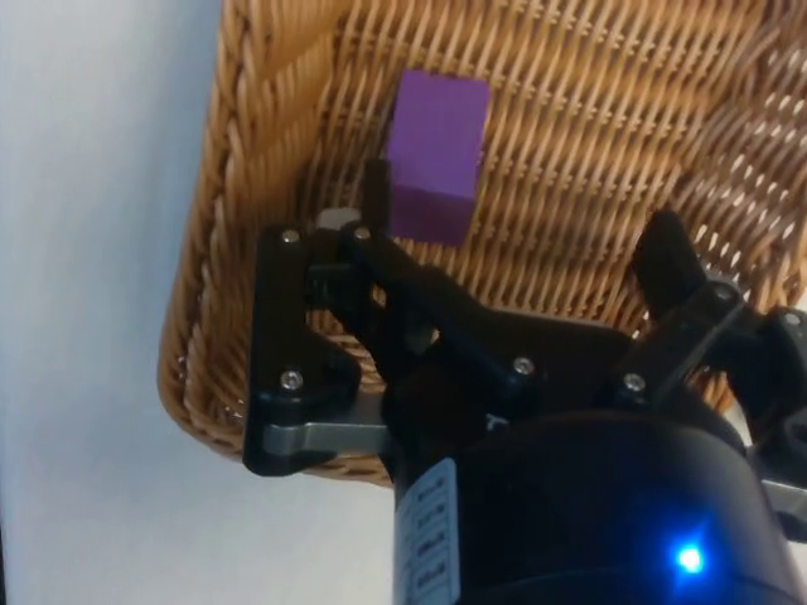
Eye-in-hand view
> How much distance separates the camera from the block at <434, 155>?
24.5 cm
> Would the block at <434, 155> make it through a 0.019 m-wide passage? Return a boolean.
false
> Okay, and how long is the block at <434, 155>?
5.8 cm
